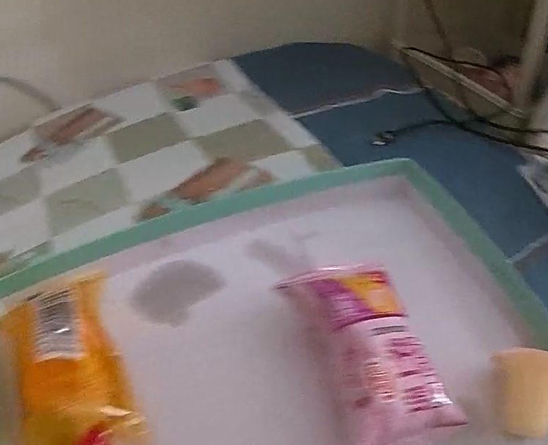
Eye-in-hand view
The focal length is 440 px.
* **depth at the point at (x=283, y=194):** 28.6 cm.
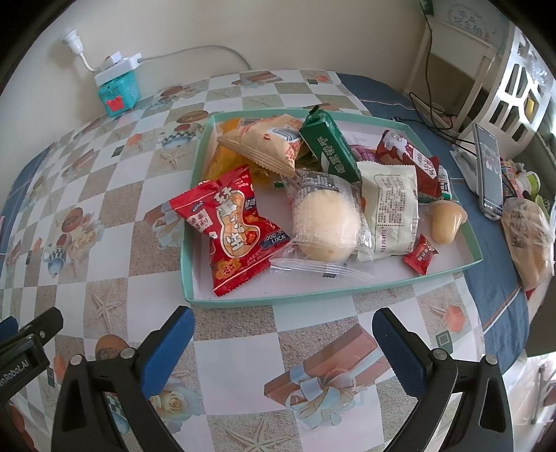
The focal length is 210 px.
* **depth at the point at (x=152, y=128):** 26.7 cm.
